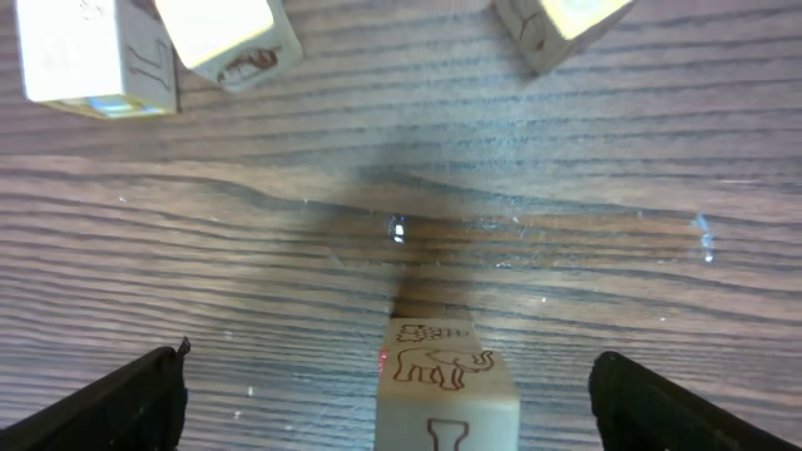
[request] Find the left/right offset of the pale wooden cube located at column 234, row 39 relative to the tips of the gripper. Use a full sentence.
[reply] The off-center distance of the pale wooden cube located at column 234, row 39 from the gripper centerline is 4.7 cm to the left.
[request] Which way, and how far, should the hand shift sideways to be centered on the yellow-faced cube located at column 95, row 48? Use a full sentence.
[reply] The lateral move that lines the hand up with the yellow-faced cube located at column 95, row 48 is 9.0 cm to the left.
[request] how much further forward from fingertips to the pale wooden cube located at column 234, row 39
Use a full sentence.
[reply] Along the tool axis, the pale wooden cube located at column 234, row 39 sits beyond the tool tip by 5.5 cm.
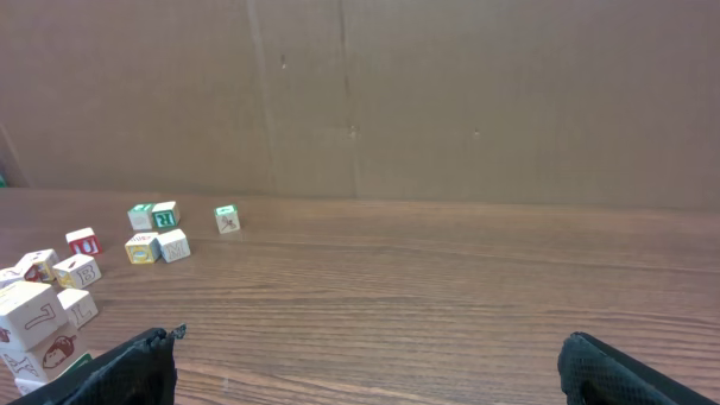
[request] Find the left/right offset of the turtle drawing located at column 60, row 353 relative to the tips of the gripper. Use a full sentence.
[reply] The off-center distance of the turtle drawing located at column 60, row 353 from the gripper centerline is 24.7 cm to the left.
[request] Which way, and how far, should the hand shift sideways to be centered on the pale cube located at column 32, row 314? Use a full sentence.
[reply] The lateral move that lines the hand up with the pale cube located at column 32, row 314 is 24.8 cm to the left.
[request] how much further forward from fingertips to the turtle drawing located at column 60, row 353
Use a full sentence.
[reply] Along the tool axis, the turtle drawing located at column 60, row 353 sits beyond the tool tip by 15.0 cm.
